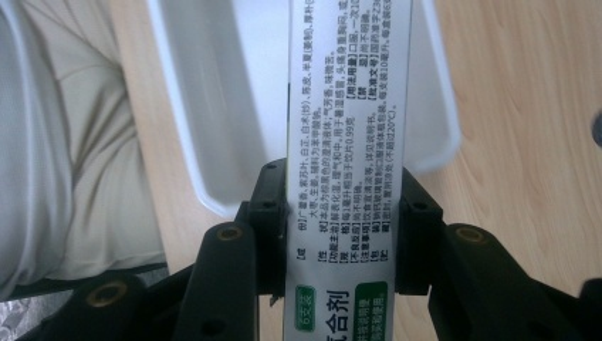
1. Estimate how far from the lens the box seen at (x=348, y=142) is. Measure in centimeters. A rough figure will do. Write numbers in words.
eight centimetres
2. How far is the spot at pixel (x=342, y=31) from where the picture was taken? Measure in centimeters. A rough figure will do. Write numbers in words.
seven centimetres
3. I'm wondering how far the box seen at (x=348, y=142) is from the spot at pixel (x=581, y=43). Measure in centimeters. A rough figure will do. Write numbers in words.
forty-three centimetres
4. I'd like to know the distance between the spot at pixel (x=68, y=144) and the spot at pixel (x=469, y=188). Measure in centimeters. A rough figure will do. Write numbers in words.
forty-four centimetres
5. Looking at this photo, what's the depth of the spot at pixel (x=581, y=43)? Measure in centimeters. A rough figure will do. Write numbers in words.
thirty-five centimetres
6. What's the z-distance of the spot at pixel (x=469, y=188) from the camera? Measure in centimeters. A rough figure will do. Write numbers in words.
thirty-four centimetres
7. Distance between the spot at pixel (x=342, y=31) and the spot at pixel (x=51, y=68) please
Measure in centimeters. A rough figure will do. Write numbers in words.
forty centimetres
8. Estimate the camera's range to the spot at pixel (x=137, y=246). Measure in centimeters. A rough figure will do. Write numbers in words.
thirty-seven centimetres
